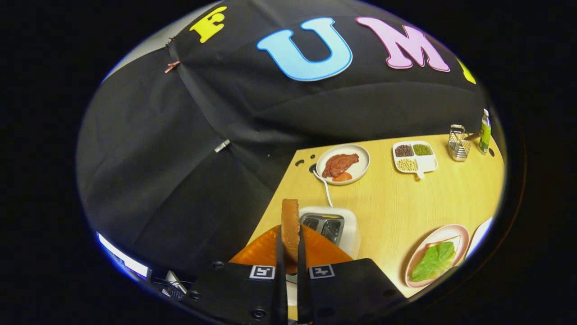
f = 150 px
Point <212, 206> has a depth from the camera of 66.2 centimeters.
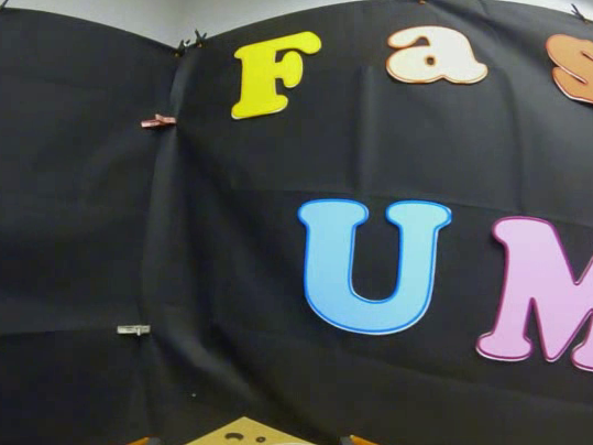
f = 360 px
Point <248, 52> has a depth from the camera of 103.0 centimeters.
